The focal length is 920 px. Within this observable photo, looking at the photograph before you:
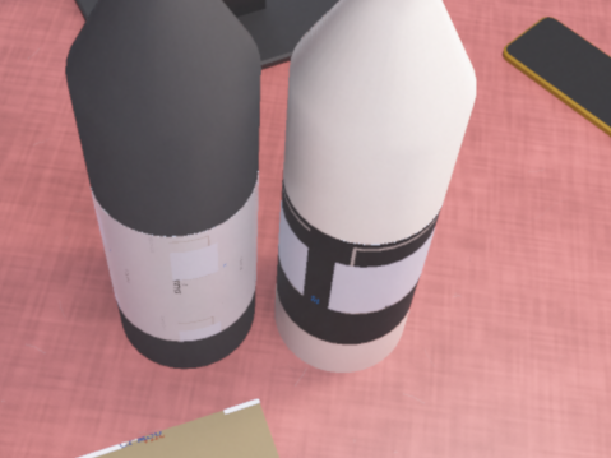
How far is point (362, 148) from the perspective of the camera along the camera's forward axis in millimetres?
406

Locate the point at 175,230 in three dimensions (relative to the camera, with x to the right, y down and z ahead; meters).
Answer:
(-0.064, 0.001, 0.460)

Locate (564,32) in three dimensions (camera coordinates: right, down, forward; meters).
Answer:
(0.220, -0.167, 0.773)

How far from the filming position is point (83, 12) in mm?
750

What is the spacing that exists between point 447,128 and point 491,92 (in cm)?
34.9

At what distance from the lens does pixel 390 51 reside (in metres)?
0.383

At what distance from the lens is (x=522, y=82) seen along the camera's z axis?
749 mm

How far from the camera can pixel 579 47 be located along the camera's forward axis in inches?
30.07

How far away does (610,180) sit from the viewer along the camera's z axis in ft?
2.290

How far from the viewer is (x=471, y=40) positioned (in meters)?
0.772

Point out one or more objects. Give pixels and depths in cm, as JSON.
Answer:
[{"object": "bottle", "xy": [170, 143], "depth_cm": 40.3}, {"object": "phone", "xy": [592, 83], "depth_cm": 74.2}]

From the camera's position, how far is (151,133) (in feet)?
1.308

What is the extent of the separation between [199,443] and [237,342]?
7.4cm
